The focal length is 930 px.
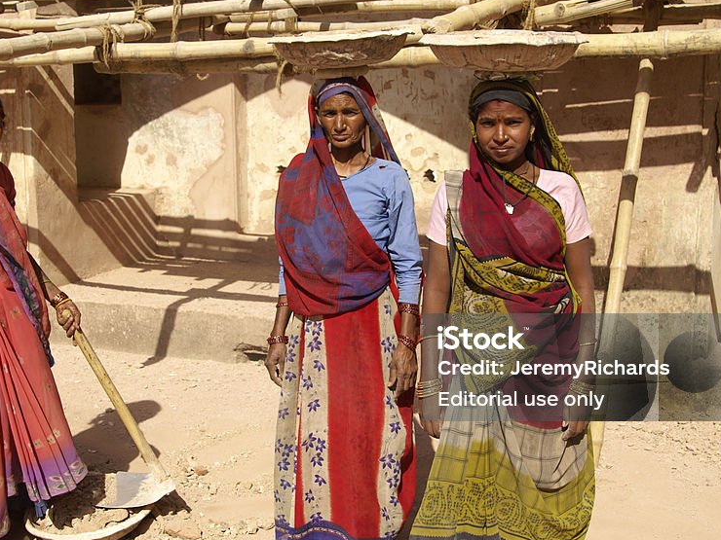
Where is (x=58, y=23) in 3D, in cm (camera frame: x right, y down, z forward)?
(-181, -148, 549)

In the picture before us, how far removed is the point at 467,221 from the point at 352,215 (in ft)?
1.98

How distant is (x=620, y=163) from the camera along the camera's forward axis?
5.77 meters

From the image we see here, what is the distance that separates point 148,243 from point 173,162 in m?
0.81

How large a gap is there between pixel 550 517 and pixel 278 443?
3.72 ft

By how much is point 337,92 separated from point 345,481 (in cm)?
142

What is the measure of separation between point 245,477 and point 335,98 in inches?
85.5

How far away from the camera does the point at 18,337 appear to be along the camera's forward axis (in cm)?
377

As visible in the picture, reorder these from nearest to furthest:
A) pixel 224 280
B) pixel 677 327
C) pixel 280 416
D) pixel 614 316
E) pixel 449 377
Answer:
pixel 449 377
pixel 280 416
pixel 614 316
pixel 677 327
pixel 224 280

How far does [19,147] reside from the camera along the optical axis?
700cm

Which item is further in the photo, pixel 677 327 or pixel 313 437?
pixel 677 327

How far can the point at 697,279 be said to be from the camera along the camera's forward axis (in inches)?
225

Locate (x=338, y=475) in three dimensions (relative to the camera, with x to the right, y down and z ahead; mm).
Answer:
(-82, 760, 3454)

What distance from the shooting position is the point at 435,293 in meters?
2.95

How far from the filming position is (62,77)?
7.23m

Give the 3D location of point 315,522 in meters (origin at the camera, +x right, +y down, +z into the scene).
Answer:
(-0.17, 0.95, 3.52)

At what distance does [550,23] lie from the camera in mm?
4552

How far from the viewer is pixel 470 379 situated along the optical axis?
9.45 feet

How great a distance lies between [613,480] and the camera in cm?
457

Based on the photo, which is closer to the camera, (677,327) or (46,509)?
(46,509)

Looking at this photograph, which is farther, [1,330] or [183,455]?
[183,455]

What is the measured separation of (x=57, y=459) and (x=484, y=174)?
220 cm

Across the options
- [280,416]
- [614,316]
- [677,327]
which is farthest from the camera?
[677,327]
